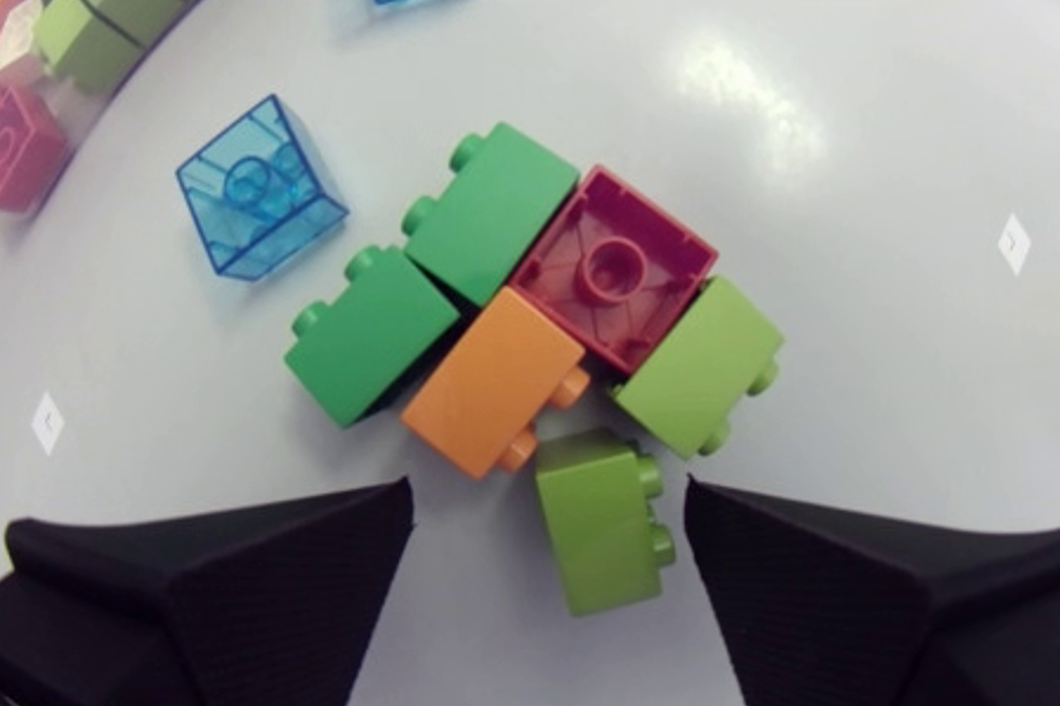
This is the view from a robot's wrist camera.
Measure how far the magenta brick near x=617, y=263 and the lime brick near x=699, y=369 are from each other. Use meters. 0.029 m
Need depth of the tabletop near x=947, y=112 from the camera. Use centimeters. 12.9 cm
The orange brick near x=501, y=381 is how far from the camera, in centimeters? 9.6 cm
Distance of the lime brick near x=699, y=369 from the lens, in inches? 3.8 in
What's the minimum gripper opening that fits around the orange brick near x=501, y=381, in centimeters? 1.9 cm
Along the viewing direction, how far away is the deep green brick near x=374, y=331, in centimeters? 9.5 cm
